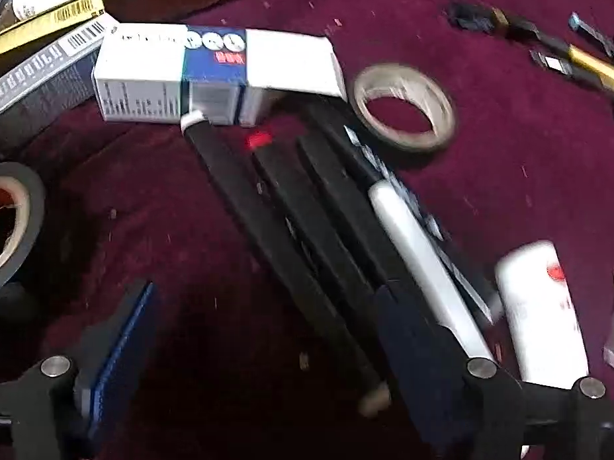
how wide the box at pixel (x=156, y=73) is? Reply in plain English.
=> Just about 1.8 inches.
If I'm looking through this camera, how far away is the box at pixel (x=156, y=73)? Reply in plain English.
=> Somewhere near 6.4 inches.
